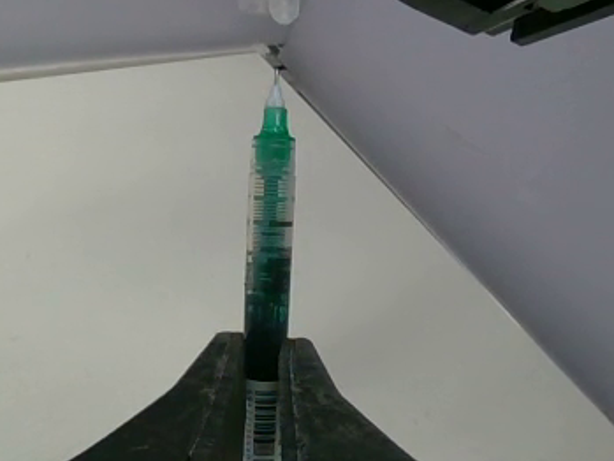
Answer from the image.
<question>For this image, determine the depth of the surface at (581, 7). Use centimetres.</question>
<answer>about 15.8 cm</answer>
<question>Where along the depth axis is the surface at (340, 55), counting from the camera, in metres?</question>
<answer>about 0.861 m</answer>
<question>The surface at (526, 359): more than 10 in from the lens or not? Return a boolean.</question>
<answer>true</answer>
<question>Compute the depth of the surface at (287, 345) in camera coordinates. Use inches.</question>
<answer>about 5.3 in</answer>
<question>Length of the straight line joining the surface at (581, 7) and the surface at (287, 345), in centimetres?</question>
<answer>about 10.0 cm</answer>
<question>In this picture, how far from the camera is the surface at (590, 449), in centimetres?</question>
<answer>about 64.1 cm</answer>
